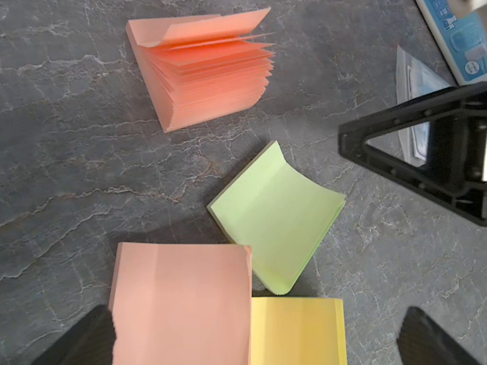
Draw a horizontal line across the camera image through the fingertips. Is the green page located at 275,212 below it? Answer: no
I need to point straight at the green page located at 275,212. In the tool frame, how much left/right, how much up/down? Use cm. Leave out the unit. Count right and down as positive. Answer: +1.8, +6.3
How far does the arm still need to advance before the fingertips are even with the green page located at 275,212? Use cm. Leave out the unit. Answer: 12.9
